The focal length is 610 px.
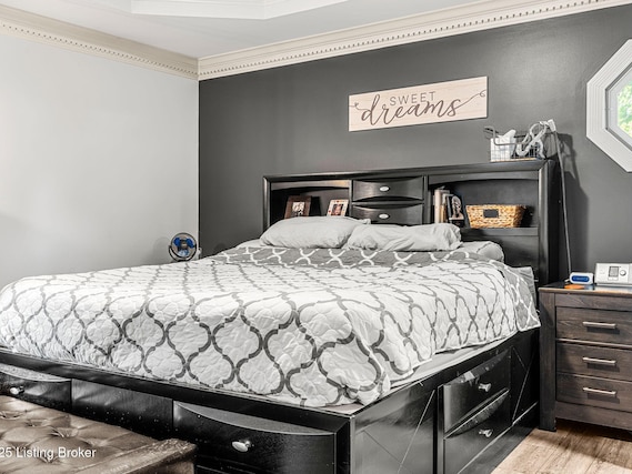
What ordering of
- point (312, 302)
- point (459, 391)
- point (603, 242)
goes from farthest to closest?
point (603, 242), point (459, 391), point (312, 302)

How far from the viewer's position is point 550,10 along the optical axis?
11.6 ft

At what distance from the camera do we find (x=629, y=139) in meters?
3.31

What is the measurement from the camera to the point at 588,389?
2921mm

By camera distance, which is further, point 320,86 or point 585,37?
point 320,86

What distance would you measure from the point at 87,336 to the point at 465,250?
1.95m

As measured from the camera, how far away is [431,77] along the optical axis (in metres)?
4.02

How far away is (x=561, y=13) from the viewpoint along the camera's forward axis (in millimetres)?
3509

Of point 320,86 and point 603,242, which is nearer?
point 603,242

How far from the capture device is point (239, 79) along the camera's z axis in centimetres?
494

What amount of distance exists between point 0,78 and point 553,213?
341 centimetres

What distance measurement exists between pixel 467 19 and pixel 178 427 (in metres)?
3.04

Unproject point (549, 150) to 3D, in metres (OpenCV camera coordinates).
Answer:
(1.35, -0.50, 3.52)

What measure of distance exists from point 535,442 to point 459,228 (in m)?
1.33

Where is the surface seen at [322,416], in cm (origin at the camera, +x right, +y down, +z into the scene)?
(2, 50, 170)

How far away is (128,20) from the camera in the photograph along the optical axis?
4136 millimetres

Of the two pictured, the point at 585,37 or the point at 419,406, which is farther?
the point at 585,37

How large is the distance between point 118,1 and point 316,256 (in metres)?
2.07

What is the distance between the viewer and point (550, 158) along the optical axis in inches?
139

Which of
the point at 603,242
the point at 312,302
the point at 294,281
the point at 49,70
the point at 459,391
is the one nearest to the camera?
the point at 312,302

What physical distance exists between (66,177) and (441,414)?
312 cm

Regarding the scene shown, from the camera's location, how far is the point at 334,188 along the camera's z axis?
4.42m

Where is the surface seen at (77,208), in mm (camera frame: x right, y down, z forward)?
(-1642, -199, 4240)
